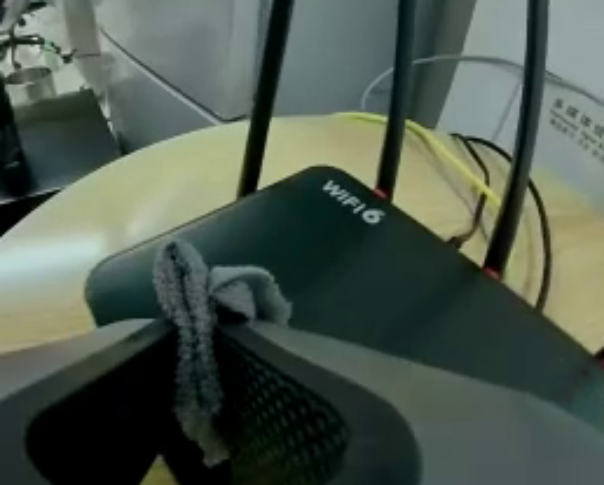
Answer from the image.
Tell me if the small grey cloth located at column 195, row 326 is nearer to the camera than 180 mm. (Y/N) Y
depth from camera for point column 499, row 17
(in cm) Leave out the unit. 36.6
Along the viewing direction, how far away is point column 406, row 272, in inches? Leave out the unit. 7.2
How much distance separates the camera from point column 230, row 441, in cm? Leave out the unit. 11.2
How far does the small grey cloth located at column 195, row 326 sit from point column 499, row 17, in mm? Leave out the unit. 477
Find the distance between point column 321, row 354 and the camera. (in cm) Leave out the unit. 9.5
